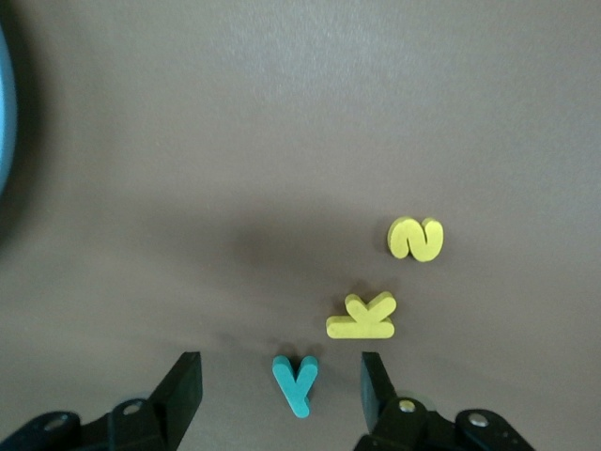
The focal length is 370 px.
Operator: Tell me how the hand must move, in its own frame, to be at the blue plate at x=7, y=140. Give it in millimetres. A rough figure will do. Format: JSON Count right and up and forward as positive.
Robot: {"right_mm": -106, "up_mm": 99, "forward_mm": -14}
